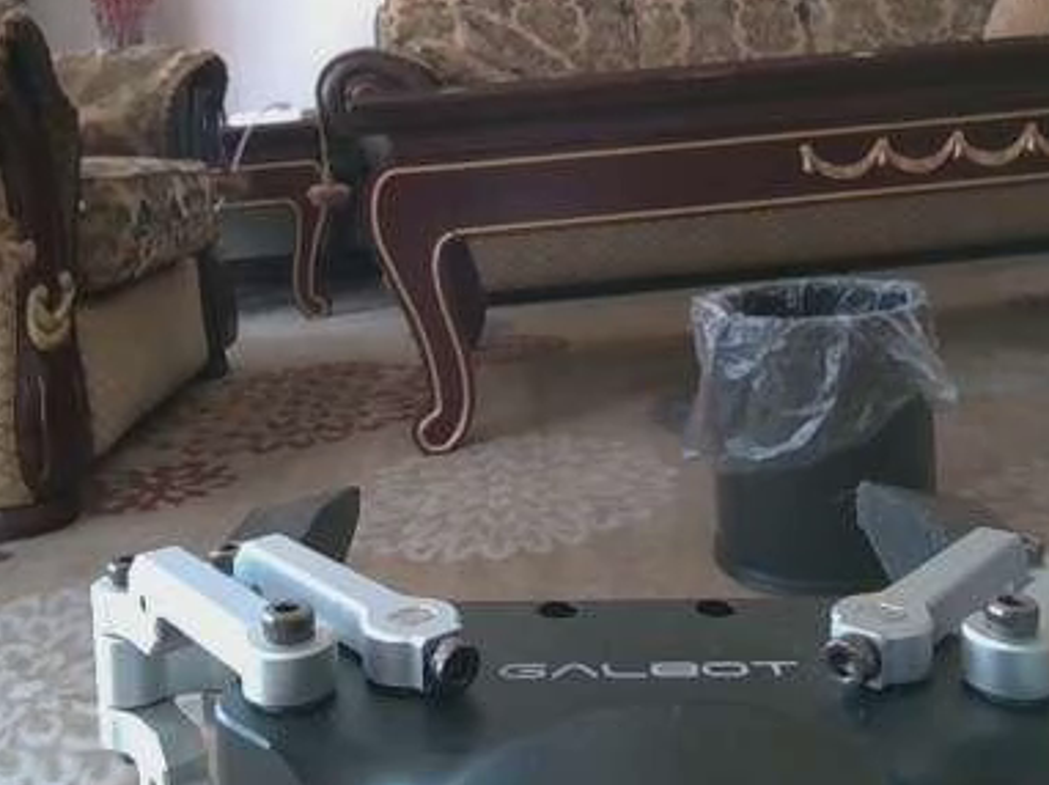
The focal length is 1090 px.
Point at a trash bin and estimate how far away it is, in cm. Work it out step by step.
Position in the image: (822, 374)
Endpoints: (690, 429), (932, 440)
Apparent span = √((932 - 690)² + (440 - 429)²) = 242 px
True span ≈ 22.0 cm
Depth = focal length · true span / apparent span = 1090 · 22.0 / 242 = 99.1 cm
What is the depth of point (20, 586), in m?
1.183
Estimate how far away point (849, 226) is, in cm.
265.2
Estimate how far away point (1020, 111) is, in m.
1.531
